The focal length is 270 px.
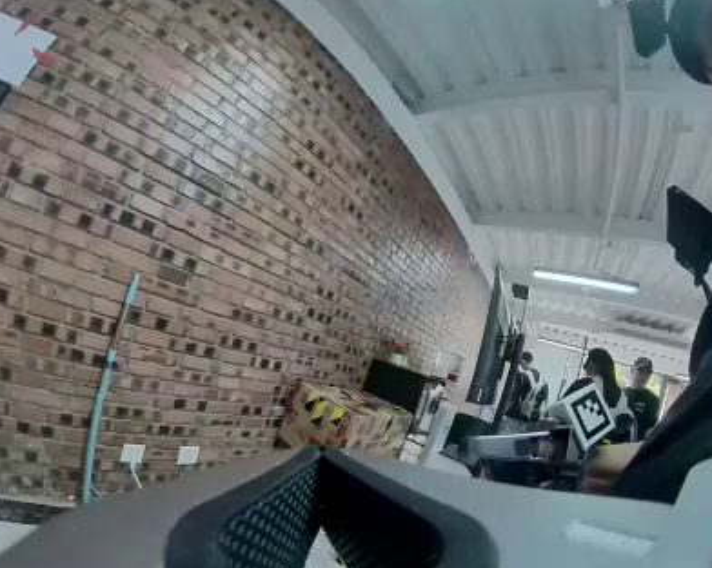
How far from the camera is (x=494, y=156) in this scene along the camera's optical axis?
7.319ft

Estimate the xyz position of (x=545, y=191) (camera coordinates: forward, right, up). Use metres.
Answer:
(2.358, 1.812, 0.901)

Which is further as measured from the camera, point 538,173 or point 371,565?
point 538,173

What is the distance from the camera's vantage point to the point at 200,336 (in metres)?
0.93

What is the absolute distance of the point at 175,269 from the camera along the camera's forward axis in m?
0.84

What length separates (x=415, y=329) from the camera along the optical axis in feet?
7.29

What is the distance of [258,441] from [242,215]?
42.78 inches

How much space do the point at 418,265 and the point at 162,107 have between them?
6.125 ft

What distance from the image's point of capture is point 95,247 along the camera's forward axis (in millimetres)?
631

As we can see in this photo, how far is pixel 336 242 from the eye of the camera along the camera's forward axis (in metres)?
1.44

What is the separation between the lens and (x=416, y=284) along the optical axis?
7.039 feet

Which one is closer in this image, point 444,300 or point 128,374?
point 128,374

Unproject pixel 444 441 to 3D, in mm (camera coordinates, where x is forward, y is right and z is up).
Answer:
(2118, 796, -1346)

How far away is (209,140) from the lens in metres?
0.88

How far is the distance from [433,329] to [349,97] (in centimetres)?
196.7

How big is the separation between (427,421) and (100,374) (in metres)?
1.71

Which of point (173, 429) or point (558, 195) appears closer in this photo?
point (173, 429)

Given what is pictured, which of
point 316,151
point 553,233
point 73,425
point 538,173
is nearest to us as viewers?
point 73,425

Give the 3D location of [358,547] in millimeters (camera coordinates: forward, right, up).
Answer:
(71, 4, -91)

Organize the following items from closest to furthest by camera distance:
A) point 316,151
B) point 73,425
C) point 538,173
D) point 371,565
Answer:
1. point 371,565
2. point 73,425
3. point 316,151
4. point 538,173

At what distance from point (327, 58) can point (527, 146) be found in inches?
65.67

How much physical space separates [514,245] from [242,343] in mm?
3611

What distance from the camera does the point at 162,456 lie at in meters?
0.81
